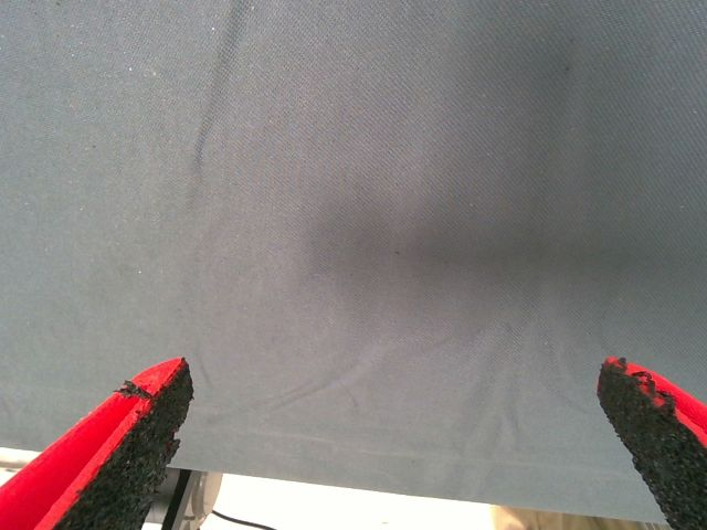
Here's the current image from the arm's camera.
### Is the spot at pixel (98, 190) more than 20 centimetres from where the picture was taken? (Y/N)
N

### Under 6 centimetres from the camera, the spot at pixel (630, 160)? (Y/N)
N

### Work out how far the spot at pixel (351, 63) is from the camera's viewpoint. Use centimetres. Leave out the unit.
13.9

